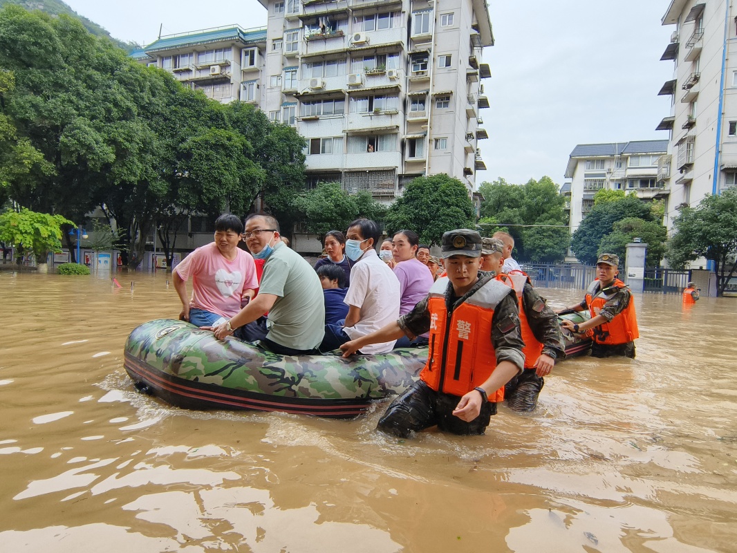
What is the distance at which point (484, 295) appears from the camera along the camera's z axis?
2.84m

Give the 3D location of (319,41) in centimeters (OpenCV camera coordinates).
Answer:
(-326, -1576, 3092)

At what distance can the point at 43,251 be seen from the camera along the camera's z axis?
63.6 ft

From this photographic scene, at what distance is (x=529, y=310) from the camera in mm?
4004

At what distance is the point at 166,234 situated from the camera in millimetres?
30156

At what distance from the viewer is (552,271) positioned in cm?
2927

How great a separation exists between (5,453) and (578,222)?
5788 centimetres

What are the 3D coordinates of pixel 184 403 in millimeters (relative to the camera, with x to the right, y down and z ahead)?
(-1467, 1010, 3678)

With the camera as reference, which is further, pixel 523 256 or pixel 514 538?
pixel 523 256

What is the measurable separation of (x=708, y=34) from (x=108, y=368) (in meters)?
35.1

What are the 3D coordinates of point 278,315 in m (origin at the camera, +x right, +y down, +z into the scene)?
(-0.76, 0.33, 3.87)

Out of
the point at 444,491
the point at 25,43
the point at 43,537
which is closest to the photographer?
the point at 43,537

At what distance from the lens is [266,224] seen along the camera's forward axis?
13.4ft

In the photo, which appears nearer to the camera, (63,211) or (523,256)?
(63,211)

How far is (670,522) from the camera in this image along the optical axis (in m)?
2.22

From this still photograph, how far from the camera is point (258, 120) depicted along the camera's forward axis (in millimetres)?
28734

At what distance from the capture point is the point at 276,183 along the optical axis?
29.1 meters

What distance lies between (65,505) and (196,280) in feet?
9.64

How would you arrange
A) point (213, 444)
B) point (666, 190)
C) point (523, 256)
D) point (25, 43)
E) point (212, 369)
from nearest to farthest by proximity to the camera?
point (213, 444) < point (212, 369) < point (25, 43) < point (666, 190) < point (523, 256)

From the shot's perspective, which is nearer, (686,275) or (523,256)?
(686,275)

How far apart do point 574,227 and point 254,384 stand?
5470 centimetres

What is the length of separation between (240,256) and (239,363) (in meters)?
1.81

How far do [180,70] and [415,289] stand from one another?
41.6 meters
